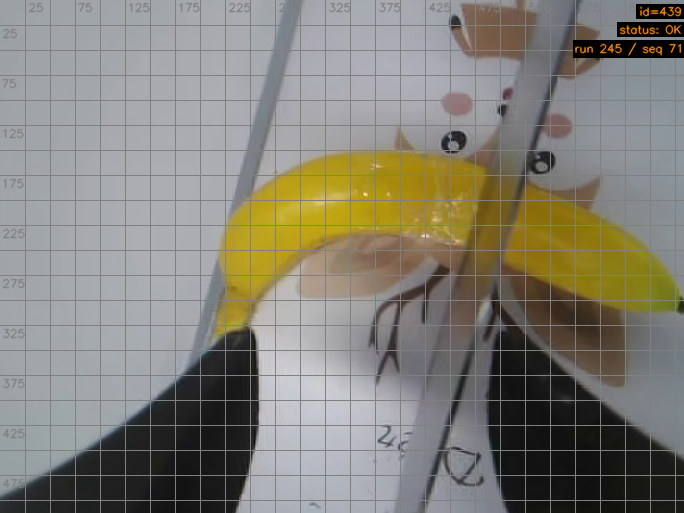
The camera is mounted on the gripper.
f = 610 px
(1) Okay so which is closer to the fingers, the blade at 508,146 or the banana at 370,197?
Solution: The banana is nearer.
